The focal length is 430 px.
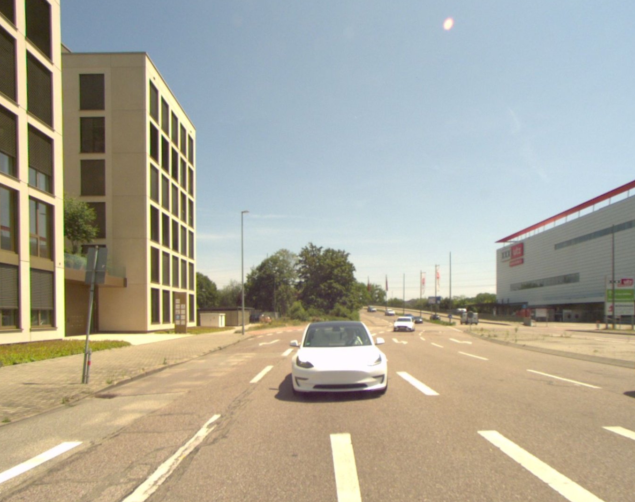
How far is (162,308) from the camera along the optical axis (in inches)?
1478

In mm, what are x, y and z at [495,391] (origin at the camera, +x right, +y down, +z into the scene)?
(3707, 2935, 8566)

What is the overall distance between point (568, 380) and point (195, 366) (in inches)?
463

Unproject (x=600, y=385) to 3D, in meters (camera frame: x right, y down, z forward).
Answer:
(6.34, 3.04, 9.31)

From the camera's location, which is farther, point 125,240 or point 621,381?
point 125,240

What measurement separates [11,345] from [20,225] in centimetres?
560

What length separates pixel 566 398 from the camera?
7816mm

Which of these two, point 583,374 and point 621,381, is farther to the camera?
point 583,374

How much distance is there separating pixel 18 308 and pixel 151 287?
15.9 m

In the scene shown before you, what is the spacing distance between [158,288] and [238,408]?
31.9m

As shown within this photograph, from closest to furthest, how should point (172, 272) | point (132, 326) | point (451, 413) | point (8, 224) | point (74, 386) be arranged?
point (451, 413), point (74, 386), point (8, 224), point (132, 326), point (172, 272)

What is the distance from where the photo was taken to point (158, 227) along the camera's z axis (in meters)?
38.4

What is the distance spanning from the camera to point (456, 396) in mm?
8186

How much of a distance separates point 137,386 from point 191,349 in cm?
1067

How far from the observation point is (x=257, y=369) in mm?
13373

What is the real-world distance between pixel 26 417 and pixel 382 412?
22.0ft

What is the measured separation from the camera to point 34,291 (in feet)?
68.9

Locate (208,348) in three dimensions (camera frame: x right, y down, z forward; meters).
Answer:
(-5.90, 5.29, 22.33)

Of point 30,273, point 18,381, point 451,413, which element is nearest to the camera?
point 451,413

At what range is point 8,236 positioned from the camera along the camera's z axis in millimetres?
23601

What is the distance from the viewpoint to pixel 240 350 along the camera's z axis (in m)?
21.3

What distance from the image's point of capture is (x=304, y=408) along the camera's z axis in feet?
24.5

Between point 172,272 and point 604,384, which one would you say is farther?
point 172,272
